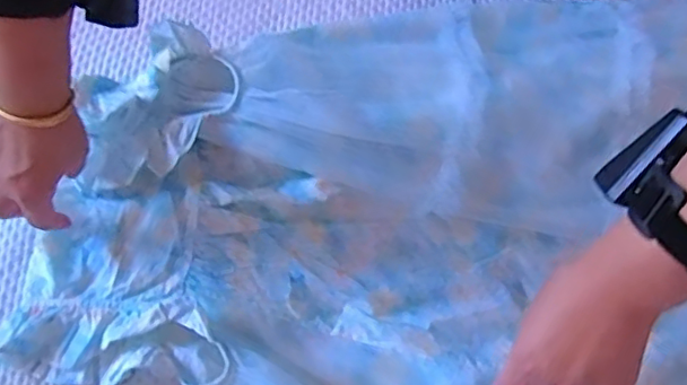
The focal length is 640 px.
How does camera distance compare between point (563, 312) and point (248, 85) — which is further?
point (248, 85)

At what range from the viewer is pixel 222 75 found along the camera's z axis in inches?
24.05

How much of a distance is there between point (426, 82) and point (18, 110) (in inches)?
13.92

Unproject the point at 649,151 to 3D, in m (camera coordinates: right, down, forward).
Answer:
(0.193, -0.026, 0.413)

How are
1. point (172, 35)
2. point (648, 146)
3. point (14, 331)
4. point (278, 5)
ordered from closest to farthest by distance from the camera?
point (648, 146) → point (14, 331) → point (172, 35) → point (278, 5)

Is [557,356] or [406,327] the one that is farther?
[406,327]

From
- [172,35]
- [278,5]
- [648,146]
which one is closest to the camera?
[648,146]

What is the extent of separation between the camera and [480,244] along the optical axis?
1.957 ft

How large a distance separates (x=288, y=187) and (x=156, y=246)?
13.0cm

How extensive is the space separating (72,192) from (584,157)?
46.9cm

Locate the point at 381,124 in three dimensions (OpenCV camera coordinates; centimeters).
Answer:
(3.4, -6.2, 59.0)

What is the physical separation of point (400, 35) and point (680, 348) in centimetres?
39.3

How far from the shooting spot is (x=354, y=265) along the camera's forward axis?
1.839ft

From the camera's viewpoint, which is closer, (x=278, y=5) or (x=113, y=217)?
(x=113, y=217)

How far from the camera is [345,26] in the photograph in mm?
644

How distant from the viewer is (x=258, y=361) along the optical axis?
0.517 metres

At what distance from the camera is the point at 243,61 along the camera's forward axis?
1.950 ft

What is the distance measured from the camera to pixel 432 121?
0.591m

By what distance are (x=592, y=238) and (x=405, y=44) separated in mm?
254

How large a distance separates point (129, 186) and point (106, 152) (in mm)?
37

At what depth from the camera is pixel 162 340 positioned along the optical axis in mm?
545

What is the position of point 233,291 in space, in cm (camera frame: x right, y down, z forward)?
(-9.8, 8.8, 56.0)

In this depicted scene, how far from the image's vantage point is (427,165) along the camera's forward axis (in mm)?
583
